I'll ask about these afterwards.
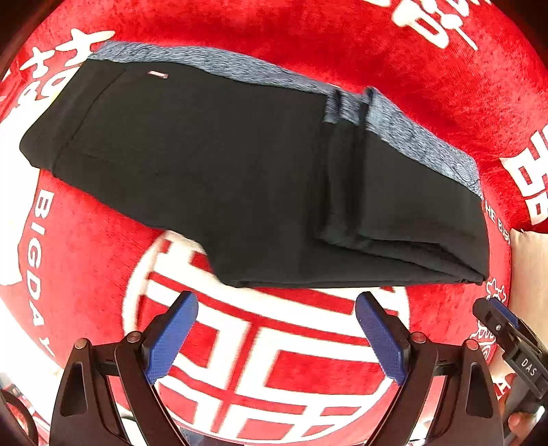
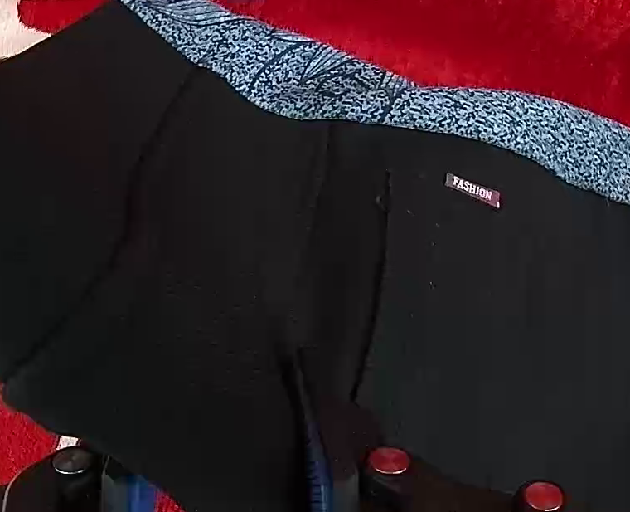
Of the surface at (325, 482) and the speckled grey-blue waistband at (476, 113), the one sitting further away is the speckled grey-blue waistband at (476, 113).
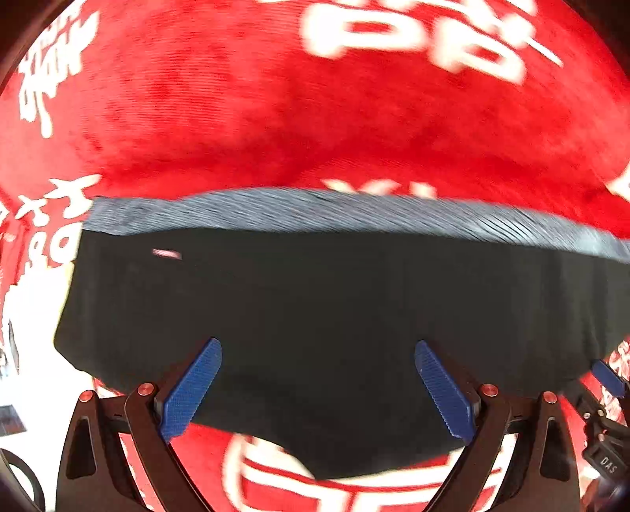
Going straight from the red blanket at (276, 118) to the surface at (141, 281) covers 19.1 centimeters.
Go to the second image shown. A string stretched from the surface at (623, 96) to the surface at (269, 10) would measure 19.9 centimeters.
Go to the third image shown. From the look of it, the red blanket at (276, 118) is 12.4 centimeters from the camera.
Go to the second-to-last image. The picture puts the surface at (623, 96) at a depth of 23.8 centimeters.
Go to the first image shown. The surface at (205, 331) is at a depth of 16.2 centimeters.
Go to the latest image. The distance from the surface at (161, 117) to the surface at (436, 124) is 17.5 centimeters.
